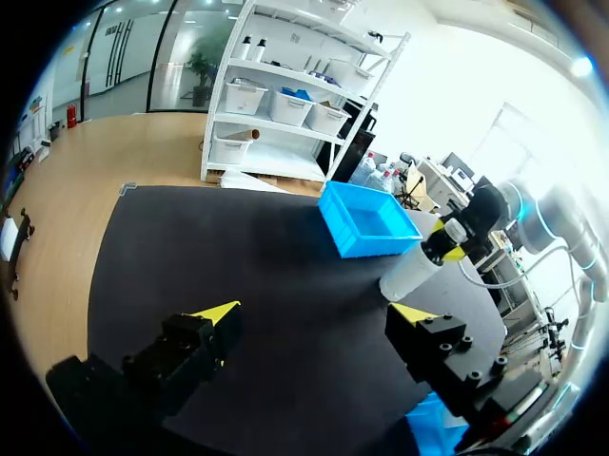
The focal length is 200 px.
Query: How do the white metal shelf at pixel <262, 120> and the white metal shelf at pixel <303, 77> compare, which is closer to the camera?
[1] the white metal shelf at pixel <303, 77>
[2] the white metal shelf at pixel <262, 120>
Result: [1] the white metal shelf at pixel <303, 77>
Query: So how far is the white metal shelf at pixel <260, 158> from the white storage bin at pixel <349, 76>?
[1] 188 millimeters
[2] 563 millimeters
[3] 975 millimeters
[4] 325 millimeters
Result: [3] 975 millimeters
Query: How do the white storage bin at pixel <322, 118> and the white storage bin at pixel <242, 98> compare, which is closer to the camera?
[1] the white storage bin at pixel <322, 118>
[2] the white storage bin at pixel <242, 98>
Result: [2] the white storage bin at pixel <242, 98>
